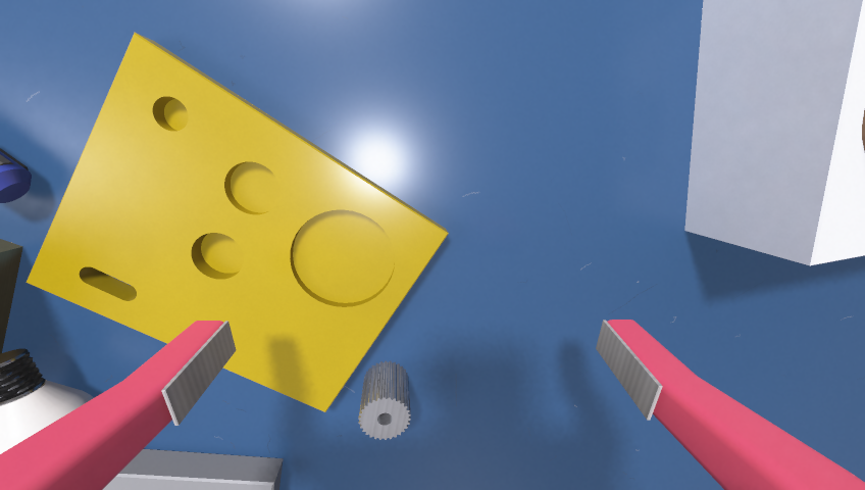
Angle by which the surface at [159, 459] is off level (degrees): 90
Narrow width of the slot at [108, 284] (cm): 0.7
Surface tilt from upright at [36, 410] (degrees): 25
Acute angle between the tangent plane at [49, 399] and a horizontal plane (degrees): 85
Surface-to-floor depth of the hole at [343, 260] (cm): 0.4
